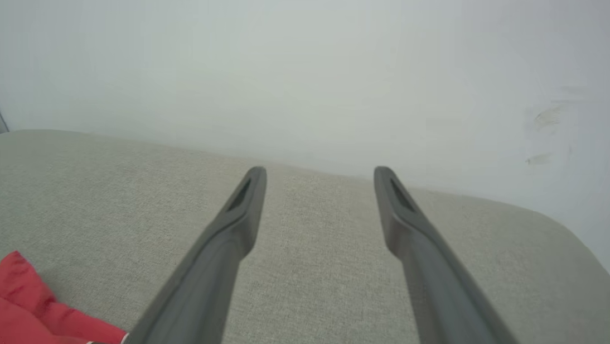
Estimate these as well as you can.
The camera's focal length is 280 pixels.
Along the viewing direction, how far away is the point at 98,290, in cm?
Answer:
Somewhere near 25.7 cm.
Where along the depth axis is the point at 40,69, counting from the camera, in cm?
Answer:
It's 69.7 cm away.
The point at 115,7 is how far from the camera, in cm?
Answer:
Maybe 56.2 cm.
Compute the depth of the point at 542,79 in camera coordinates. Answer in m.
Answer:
Estimated at 0.439 m.
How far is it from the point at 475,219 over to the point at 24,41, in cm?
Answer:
Estimated: 107.5 cm.
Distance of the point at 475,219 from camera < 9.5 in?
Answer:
no
